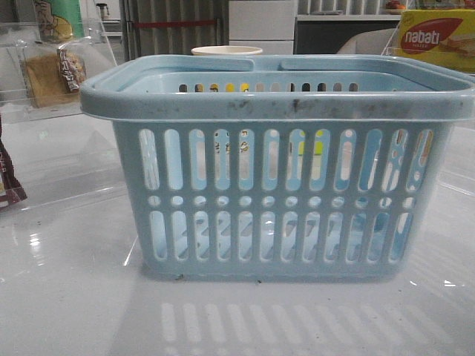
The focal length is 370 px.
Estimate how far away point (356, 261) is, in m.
0.330
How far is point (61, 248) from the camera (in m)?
0.397
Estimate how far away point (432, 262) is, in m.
0.370
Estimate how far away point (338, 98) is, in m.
0.244
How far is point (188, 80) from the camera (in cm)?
45.2
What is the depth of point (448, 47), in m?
0.585
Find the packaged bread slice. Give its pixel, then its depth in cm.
(54, 67), 53.2 cm
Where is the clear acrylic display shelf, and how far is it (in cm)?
(59, 163), 61.6 cm
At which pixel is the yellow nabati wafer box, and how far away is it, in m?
(442, 36), 0.589 m
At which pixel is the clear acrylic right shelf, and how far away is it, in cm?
(393, 42), 65.6 cm
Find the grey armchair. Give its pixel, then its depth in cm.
(379, 41), 165.3 cm
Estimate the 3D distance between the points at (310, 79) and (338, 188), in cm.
20.0
